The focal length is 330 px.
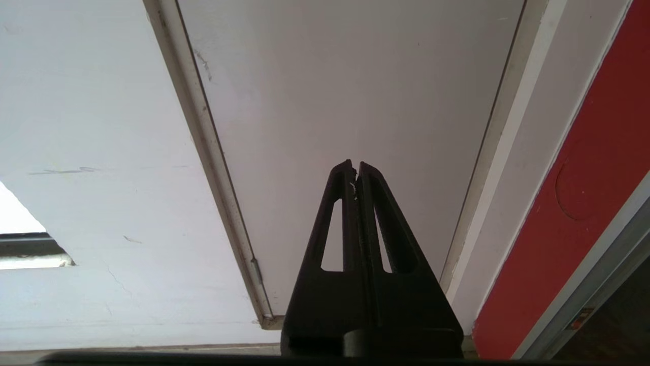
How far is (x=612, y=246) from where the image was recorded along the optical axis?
0.506 meters

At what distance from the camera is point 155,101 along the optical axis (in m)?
0.553

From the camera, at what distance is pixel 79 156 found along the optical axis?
2.035 ft

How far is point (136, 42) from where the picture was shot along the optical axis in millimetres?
494

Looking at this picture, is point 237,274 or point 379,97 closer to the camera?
point 379,97

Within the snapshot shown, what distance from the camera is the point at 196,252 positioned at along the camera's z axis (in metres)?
0.780

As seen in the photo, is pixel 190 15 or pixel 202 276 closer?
pixel 190 15

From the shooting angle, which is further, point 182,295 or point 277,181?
point 182,295

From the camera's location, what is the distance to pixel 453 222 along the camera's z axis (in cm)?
71.1

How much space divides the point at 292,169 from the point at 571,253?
0.522 metres

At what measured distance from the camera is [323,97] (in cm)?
55.2

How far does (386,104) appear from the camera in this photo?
21.72 inches

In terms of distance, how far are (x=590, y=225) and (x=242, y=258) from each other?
0.700 metres

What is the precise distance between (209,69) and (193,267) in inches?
19.47

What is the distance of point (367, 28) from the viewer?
48.1 cm

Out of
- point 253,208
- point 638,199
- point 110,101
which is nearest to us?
point 638,199

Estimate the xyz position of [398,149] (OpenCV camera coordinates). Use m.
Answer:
(0.134, -0.071, 0.606)

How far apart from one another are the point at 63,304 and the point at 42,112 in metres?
0.629

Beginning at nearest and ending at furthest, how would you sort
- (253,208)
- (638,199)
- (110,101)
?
(638,199), (110,101), (253,208)

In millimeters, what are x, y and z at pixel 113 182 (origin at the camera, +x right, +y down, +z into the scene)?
(-426, -12, 656)

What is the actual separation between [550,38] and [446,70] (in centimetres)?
13.8

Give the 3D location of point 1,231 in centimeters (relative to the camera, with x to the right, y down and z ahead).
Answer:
(-76.2, 10.0, 76.7)

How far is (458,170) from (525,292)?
0.329 metres
